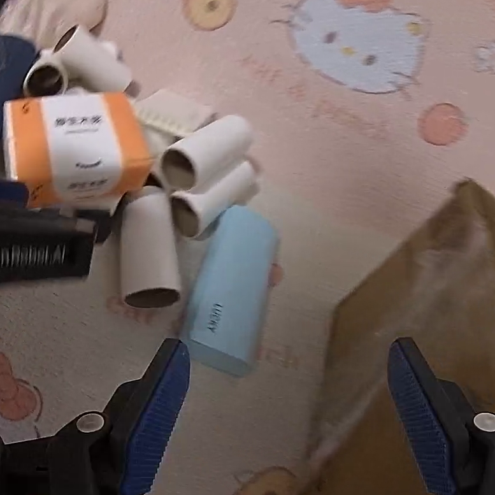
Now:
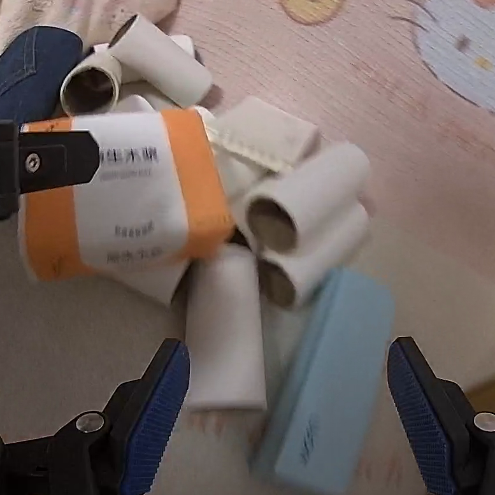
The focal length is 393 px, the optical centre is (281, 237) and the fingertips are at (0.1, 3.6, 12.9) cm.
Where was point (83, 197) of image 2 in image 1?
[54, 144]
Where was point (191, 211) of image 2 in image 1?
[125, 154]
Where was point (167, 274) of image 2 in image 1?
[108, 201]
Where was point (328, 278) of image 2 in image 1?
[223, 210]
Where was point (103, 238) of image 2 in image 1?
[68, 170]
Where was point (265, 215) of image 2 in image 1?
[175, 166]
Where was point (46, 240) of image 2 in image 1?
[30, 171]
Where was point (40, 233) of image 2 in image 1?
[26, 166]
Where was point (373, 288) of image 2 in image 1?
[258, 219]
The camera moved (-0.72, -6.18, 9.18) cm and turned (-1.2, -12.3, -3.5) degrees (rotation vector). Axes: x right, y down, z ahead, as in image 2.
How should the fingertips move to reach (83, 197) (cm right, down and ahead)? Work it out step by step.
In image 1: (54, 144)
Lens distortion: too large to triangulate
Estimated depth: about 17.1 cm
Right of the camera: about -9.5 cm
Down from the camera: about -1.9 cm
From the fingertips = (right, down, depth) - fingertips = (-9.5, -1.9, 17.1) - (0.1, 3.6, 12.9) = (-9.6, -5.5, 4.2) cm
Between the fingers? no
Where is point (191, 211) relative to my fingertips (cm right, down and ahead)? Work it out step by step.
In image 1: (125, 154)
Lens distortion: too large to triangulate
Estimated depth: about 20.6 cm
Right of the camera = (x - centre x) * depth / focal length = (191 - 281) * 20.6 / 393 = -4.7 cm
Down from the camera = (y - centre y) * depth / focal length = (211 - 237) * 20.6 / 393 = -1.4 cm
From the fingertips = (right, down, depth) - fingertips = (-4.7, -1.4, 20.6) - (0.1, 3.6, 12.9) = (-4.8, -5.0, 7.7) cm
Between the fingers? no
